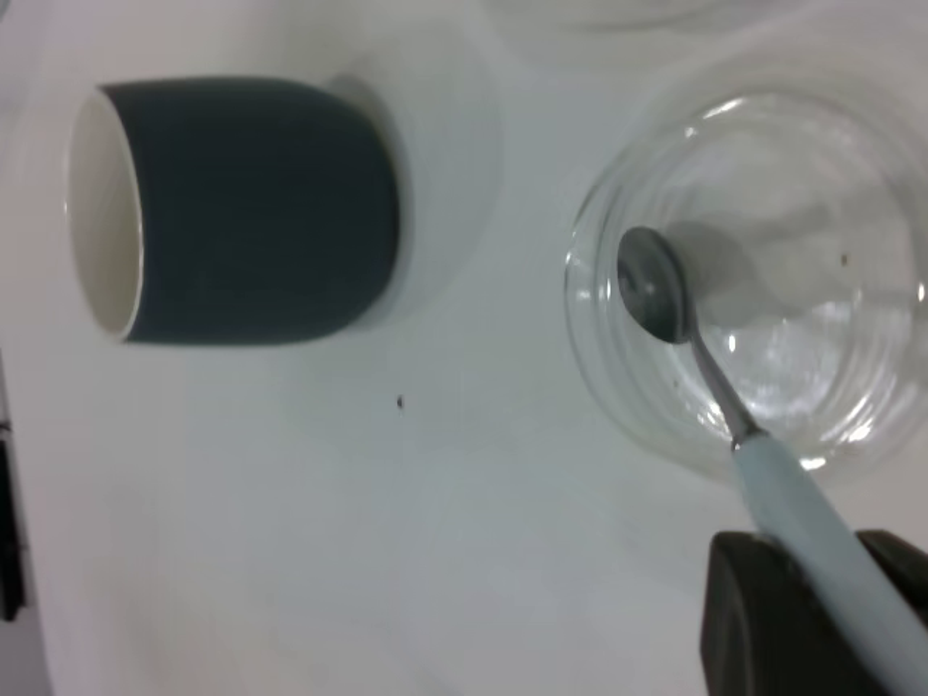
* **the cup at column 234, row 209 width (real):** 11.4 cm
